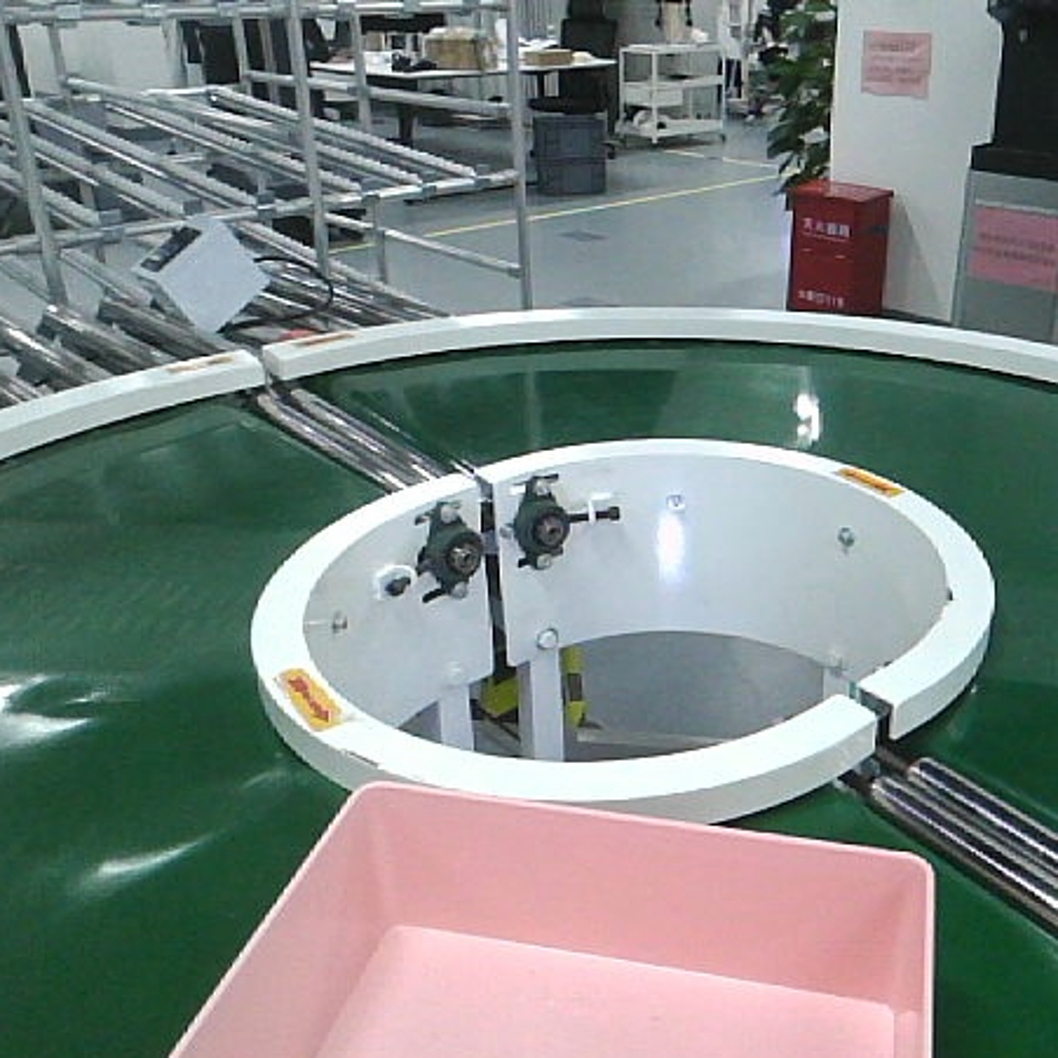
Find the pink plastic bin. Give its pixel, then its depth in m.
(418, 934), 0.690 m
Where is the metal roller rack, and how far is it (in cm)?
(313, 134), 235.0 cm
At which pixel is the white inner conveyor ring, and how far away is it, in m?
(674, 622), 1.356 m
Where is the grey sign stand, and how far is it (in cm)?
(1028, 238), 331.4 cm
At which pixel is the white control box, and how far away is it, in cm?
(202, 266), 192.2 cm
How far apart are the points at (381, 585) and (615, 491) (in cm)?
28.7
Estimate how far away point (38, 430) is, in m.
1.355
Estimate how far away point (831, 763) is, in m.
0.795
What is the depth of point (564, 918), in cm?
66.7
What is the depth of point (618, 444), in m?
1.280
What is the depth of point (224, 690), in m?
0.925
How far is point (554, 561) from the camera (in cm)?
128.3
